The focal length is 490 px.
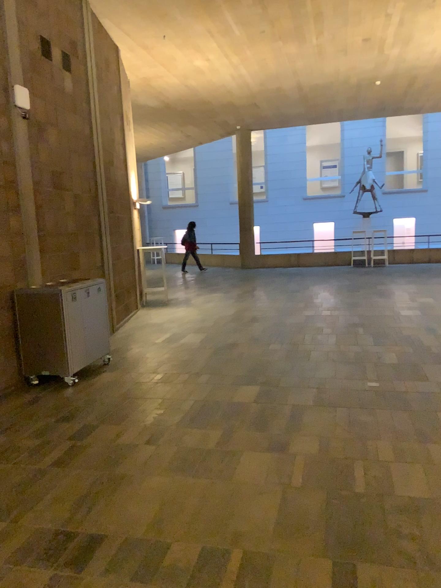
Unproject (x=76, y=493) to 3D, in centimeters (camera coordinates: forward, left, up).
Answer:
(288, 85, -122)

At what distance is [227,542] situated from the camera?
2385 mm

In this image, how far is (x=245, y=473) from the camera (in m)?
3.05

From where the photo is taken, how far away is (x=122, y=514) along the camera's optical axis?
2656 millimetres

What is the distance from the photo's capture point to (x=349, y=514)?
8.39 feet

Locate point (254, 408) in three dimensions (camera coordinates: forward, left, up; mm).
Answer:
(4074, -296, -1014)

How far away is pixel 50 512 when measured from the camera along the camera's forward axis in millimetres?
2709

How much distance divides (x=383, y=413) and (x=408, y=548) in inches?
64.4

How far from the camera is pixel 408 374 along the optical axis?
4.65m

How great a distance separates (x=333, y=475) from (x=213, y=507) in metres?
0.78

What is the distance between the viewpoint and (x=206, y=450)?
133 inches

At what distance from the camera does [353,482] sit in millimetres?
2875

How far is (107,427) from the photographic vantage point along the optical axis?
12.6ft

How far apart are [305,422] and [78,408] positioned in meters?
1.97

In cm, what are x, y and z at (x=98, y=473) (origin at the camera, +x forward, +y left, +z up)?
(312, 77, -119)
